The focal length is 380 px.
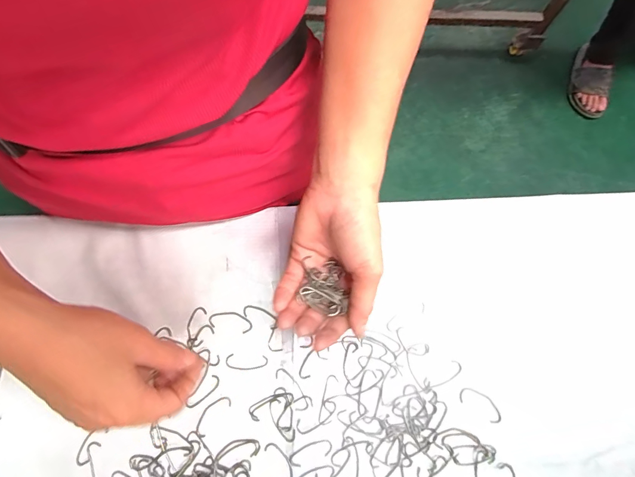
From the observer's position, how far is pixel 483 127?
1.244m

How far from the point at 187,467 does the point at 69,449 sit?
10.0 cm

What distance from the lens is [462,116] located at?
4.171 ft

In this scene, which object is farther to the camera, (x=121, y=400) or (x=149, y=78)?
(x=121, y=400)

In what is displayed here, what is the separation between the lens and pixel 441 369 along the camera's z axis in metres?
0.335

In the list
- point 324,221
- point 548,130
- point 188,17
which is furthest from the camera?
point 548,130

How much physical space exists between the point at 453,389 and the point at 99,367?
0.276 meters

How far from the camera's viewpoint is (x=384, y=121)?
0.263 m

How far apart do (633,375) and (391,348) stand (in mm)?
219

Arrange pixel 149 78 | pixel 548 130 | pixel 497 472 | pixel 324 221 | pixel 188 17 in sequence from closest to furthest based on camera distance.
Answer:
pixel 188 17
pixel 149 78
pixel 324 221
pixel 497 472
pixel 548 130

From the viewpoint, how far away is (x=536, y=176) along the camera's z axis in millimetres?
1266

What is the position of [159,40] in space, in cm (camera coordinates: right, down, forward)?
(-7.6, -9.5, 18.1)

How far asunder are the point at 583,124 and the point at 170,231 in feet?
4.712

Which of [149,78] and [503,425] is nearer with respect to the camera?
[149,78]

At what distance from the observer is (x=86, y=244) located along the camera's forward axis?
1.159ft

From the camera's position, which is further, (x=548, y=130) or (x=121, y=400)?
(x=548, y=130)

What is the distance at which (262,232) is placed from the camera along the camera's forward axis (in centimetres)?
35.9

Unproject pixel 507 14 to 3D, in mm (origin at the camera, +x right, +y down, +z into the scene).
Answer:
(569, -671, 1132)

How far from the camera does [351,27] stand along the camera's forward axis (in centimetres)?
25.2

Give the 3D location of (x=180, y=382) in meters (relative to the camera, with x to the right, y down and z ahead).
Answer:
(-0.097, 0.102, 0.268)

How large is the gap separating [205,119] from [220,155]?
0.028m

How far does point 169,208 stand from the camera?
29.5 centimetres

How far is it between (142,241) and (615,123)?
1532mm
